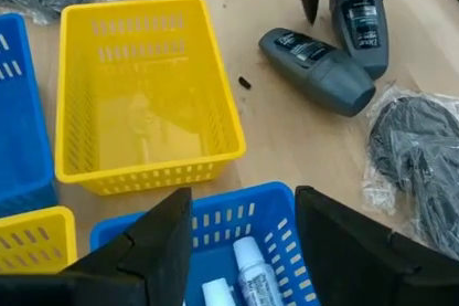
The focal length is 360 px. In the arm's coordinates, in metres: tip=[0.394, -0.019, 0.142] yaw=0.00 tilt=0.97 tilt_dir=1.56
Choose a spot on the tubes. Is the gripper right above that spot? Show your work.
Tubes: pixel (249, 292)
Going straight down, the gripper lands at: (223, 292)
Offset right in the picture ≈ 0.016 m
Offset up in the picture ≈ 0.000 m
Picture right, in the arm's axes = (cos(yaw), sin(yaw)) = (cos(0.00), sin(0.00)) = (1.000, 0.000)
Picture up, in the arm's axes = (-sin(yaw), cos(yaw)) = (0.000, 1.000)
Move = offset right × picture right + offset up × picture up = 0.016 × (1.000, 0.000) + 0.000 × (0.000, 1.000) = (0.016, 0.000) m
New position = tip + move = (0.394, -0.019) + (0.016, 0.000) = (0.410, -0.019) m
Length of the move = √(0.016² + 0.000²) = 0.016 m
Lined up (within 0.02 m)? 0.016 < 0.02, so yes
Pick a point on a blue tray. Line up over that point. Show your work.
Blue tray: pixel (286, 229)
Going straight down, the gripper lands at: (223, 292)
Offset right in the picture ≈ 0.036 m
Offset up in the picture ≈ 0.029 m
Picture right, in the arm's axes = (cos(yaw), sin(yaw)) = (cos(0.00), sin(0.00)) = (1.000, 0.000)
Picture up, in the arm's axes = (-sin(yaw), cos(yaw)) = (0.000, 1.000)
Move = offset right × picture right + offset up × picture up = 0.036 × (1.000, 0.000) + 0.029 × (0.000, 1.000) = (0.036, 0.029) m
New position = tip + move = (0.394, -0.019) + (0.036, 0.029) = (0.430, 0.010) m
Length of the move = √(0.036² + 0.029²) = 0.046 m
Lined up to begin with (within 0.02 m)? 0.046 ≥ 0.02, so no
